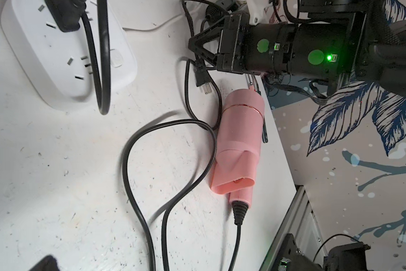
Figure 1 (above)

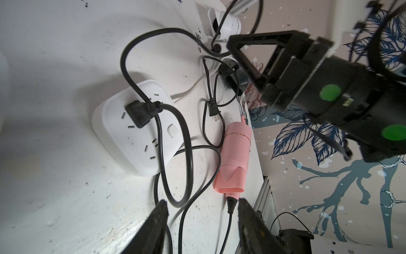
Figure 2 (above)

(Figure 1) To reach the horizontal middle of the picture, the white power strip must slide right.
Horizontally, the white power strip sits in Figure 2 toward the left.
